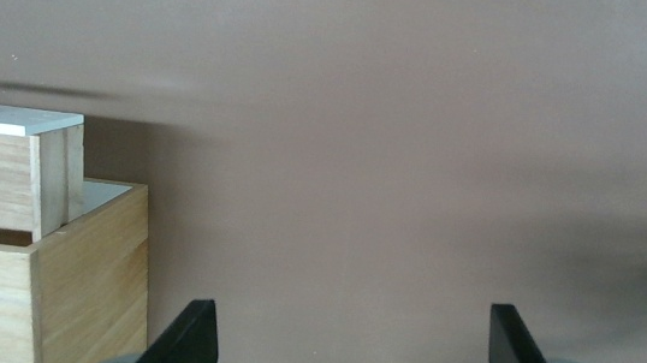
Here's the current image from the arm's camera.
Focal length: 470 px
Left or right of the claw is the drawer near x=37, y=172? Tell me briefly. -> Hmm, left.
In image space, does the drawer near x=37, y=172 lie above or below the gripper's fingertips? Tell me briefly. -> In the photo, the drawer near x=37, y=172 is above the gripper's fingertips.
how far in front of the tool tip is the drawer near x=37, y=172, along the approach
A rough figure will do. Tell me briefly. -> 25 cm or so.
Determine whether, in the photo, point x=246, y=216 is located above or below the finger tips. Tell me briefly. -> Point x=246, y=216 appears above the finger tips in the photo.
